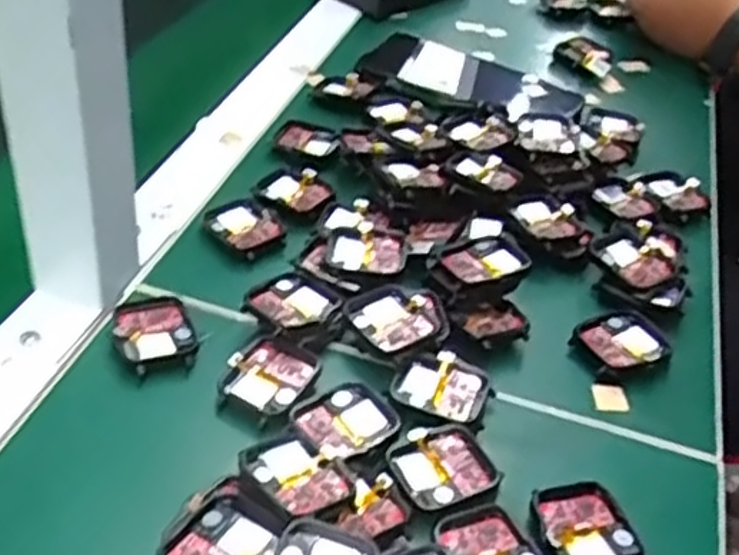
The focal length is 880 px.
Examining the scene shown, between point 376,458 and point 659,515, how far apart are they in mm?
123

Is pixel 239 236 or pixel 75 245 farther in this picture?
pixel 239 236

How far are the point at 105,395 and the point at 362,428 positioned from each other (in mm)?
120

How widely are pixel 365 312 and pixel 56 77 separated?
0.180 meters

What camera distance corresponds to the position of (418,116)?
61.1 centimetres

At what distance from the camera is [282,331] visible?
1.374 feet

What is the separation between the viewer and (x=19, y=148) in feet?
1.276

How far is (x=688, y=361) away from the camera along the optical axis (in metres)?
0.467

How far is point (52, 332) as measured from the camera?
1.370 feet

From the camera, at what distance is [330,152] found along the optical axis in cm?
56.0

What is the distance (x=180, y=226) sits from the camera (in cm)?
49.2

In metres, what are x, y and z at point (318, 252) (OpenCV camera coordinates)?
(-0.028, -0.014, 0.480)

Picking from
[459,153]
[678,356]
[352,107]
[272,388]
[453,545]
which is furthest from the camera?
[352,107]

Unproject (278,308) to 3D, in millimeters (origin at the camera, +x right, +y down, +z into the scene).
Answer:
(-45, 15, 431)

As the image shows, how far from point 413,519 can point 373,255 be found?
0.166 m

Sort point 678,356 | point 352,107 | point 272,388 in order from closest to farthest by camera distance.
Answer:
point 272,388, point 678,356, point 352,107

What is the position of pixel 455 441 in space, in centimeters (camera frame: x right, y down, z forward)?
(3.7, 7.1, 38.9)

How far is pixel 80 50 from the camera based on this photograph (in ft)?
1.161

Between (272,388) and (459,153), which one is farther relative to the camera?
(459,153)

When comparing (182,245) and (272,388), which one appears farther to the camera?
(182,245)

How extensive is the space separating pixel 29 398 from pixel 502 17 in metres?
0.593

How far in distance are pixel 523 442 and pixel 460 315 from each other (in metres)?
0.077

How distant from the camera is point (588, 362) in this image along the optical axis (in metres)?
0.449
